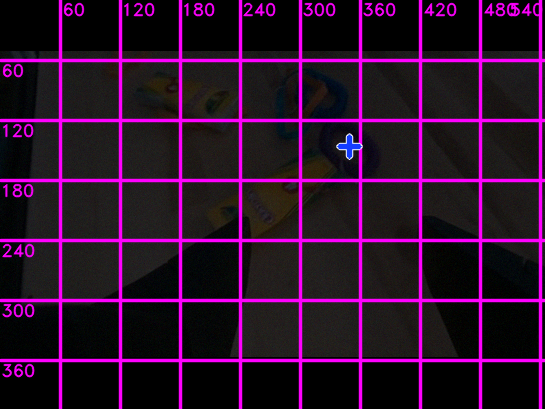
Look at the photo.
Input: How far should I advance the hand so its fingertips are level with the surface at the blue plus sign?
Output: 18 cm
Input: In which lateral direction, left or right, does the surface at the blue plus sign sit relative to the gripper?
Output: right
